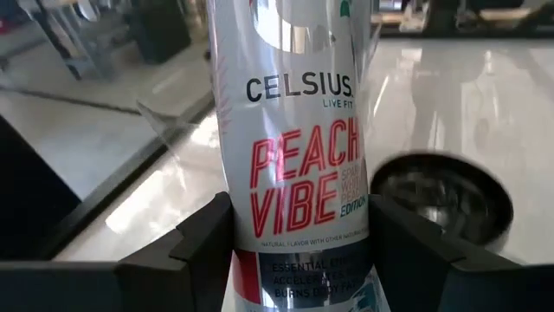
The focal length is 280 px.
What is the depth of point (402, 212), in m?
0.09
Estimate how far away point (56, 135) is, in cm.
250.5
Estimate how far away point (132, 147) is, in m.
2.17
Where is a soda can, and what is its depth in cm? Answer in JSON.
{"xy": [299, 173], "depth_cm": 8.1}
